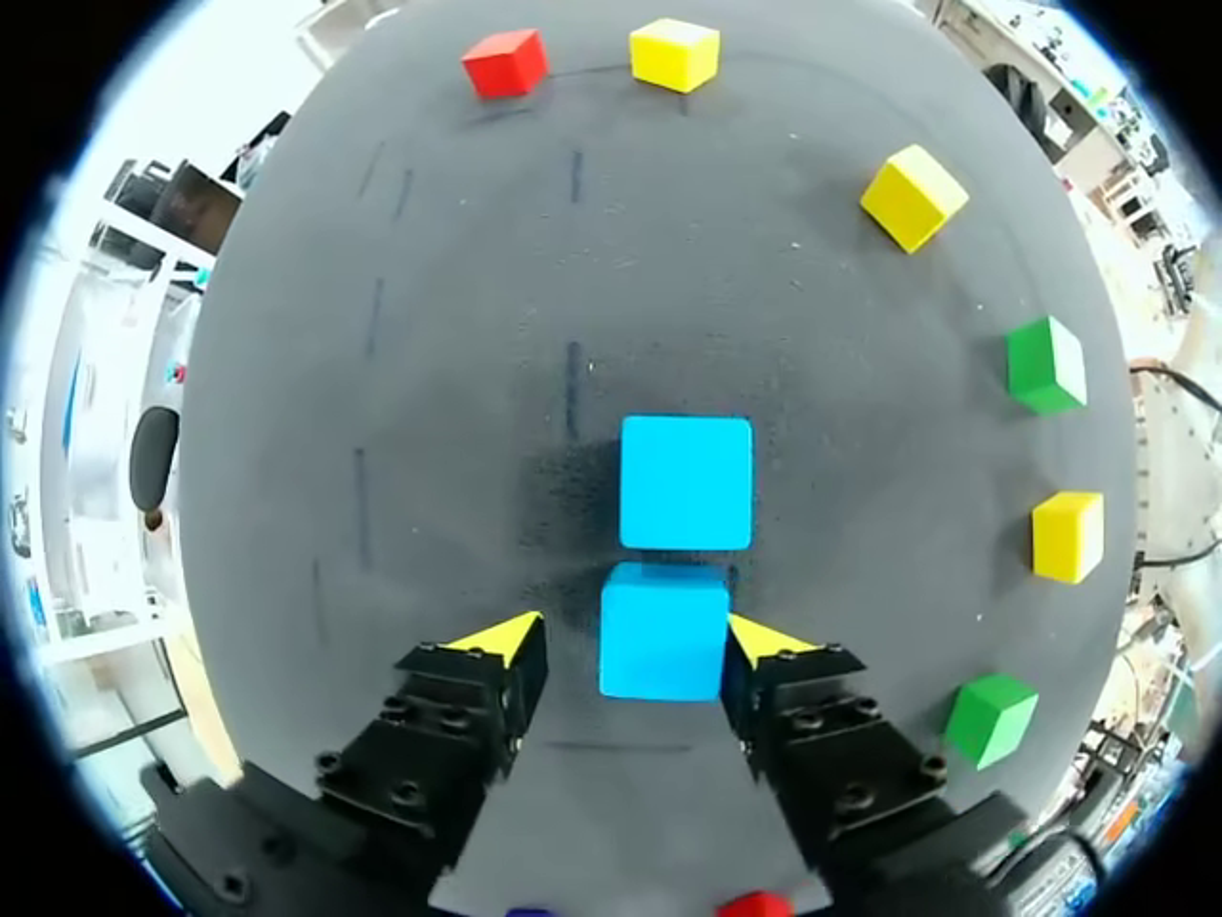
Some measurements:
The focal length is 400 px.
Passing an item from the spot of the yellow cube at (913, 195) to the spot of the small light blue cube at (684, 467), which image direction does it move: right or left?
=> left
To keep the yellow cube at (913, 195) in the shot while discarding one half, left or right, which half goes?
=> left
